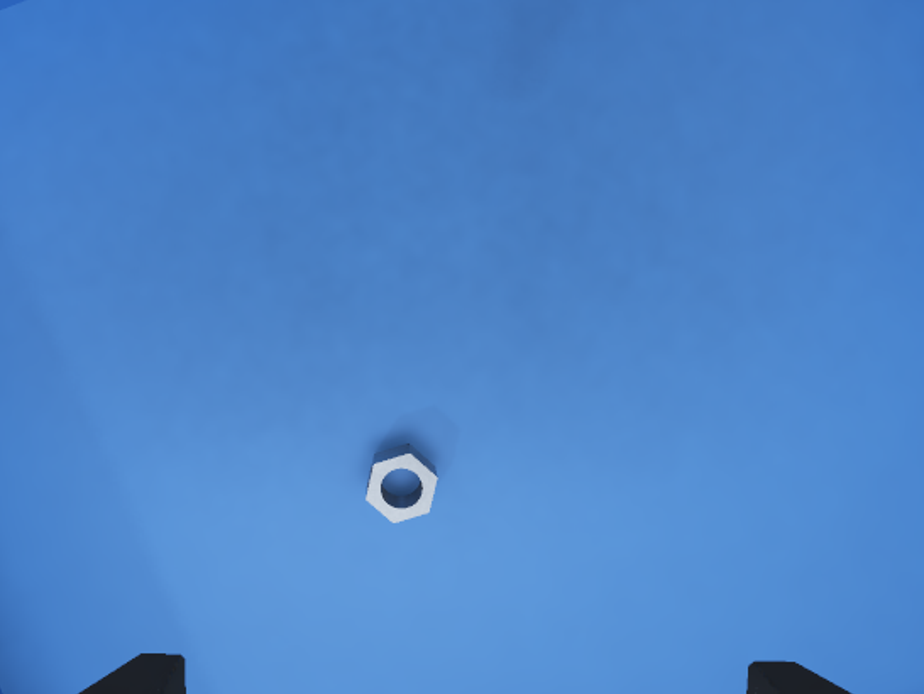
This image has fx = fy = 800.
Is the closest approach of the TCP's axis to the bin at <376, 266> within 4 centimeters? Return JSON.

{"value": false}

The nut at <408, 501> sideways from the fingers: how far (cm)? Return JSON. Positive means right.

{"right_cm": -0.8}

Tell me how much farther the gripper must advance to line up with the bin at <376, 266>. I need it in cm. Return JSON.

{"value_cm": 8.3}

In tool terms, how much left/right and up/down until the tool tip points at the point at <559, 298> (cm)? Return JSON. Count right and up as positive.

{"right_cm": 2.9, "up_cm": 5.2}

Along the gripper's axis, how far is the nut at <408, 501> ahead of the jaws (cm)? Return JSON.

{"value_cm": 8.0}

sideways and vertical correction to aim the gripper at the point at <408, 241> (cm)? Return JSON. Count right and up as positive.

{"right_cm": -0.8, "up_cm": 6.6}

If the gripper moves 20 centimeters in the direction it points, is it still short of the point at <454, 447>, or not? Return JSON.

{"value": false}

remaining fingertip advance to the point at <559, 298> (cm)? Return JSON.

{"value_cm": 8.4}

